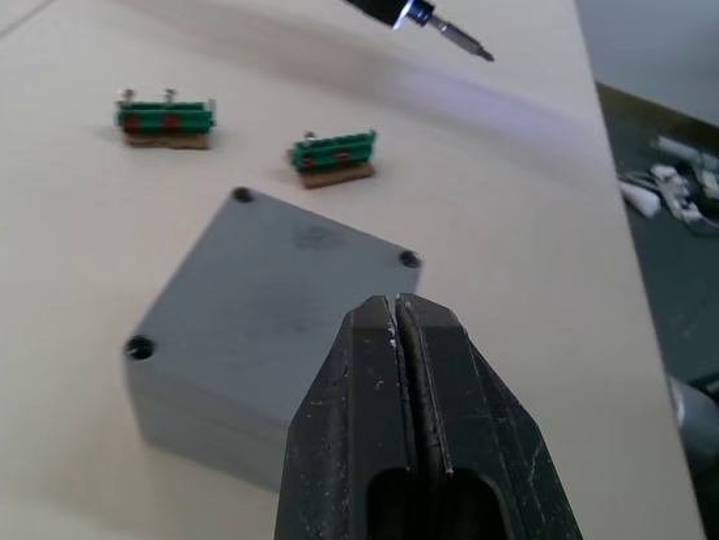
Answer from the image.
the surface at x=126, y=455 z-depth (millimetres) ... 163
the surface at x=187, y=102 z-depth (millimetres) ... 282
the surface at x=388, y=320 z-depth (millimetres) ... 78
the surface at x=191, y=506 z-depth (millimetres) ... 158
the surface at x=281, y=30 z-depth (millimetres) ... 343
